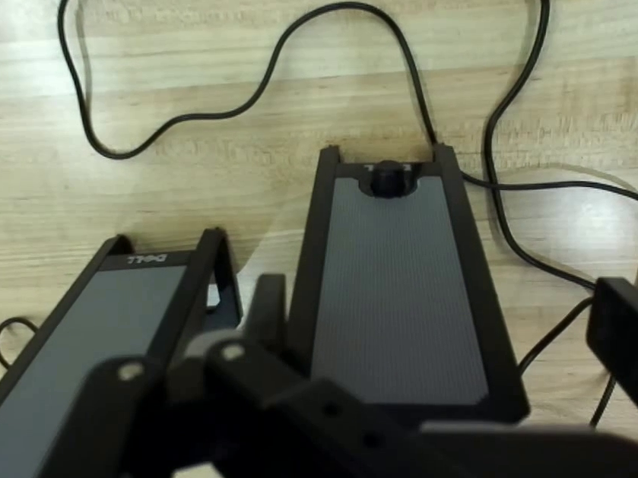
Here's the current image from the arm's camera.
What's the distance from my viewpoint to the speaker at (398, 283)? Tell me briefly. The camera sees the speaker at (398, 283) at a depth of 17.8 cm.
What's the distance from my viewpoint to the surface at (158, 39)? Tell me briefly. The camera sees the surface at (158, 39) at a depth of 27.2 cm.
What's the distance from my viewpoint to the surface at (420, 394)? Tell me briefly. The camera sees the surface at (420, 394) at a depth of 13.9 cm.
